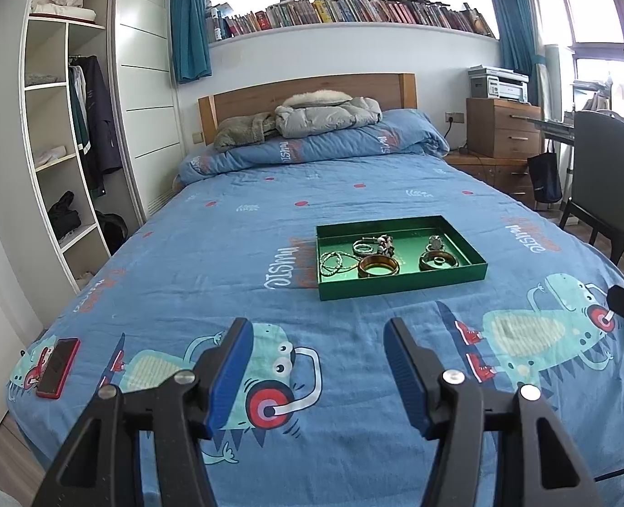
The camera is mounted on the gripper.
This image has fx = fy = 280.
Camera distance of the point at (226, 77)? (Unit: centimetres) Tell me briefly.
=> Relative to the camera, the point at (226, 77) sits at a depth of 169.1cm.
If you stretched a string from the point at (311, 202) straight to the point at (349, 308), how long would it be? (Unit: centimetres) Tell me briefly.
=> Straight-line distance, the point at (311, 202) to the point at (349, 308): 51.7cm.
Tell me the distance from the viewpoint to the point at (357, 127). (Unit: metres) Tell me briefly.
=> Along the camera's viewing axis, the point at (357, 127) is 1.445m out.
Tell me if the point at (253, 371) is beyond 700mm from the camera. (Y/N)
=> N
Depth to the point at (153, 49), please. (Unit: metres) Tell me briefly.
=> The depth of the point at (153, 49) is 1.332m.
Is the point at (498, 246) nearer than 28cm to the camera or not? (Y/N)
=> N
